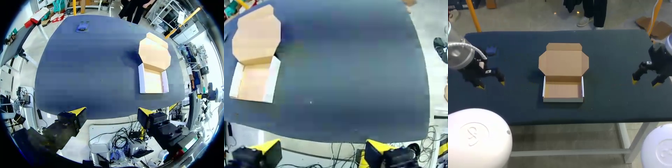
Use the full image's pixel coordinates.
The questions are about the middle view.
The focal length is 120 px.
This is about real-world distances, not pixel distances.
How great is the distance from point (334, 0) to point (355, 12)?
0.379 ft

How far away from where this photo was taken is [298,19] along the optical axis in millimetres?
418

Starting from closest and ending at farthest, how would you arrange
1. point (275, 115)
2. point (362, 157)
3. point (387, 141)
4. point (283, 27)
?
point (387, 141)
point (275, 115)
point (283, 27)
point (362, 157)

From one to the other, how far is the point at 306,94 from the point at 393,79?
0.246 m

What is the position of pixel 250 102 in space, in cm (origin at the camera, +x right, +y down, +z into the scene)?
(-29.8, 6.1, 35.2)

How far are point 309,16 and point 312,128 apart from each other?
0.403 meters

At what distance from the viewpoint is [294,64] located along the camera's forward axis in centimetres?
36.2

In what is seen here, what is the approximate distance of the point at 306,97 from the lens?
329 millimetres

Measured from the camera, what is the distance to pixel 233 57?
0.435 metres

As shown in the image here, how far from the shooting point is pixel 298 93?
335 millimetres

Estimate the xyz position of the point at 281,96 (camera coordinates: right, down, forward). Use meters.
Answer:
(-0.162, 0.035, 0.340)

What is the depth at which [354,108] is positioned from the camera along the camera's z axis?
30.5 centimetres

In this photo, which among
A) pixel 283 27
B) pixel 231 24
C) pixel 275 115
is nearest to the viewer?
pixel 275 115

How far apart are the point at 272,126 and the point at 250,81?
0.642ft

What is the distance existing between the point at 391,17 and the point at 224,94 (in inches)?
30.53

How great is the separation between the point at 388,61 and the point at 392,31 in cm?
11.8

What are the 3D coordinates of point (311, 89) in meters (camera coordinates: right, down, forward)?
(-0.067, 0.014, 0.333)

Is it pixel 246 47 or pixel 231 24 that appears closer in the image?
pixel 246 47

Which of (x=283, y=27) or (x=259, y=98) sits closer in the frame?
(x=259, y=98)

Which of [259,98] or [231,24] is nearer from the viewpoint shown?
[259,98]

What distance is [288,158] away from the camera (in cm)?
89.4

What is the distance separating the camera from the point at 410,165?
5.8cm

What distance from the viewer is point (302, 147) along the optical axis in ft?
3.184
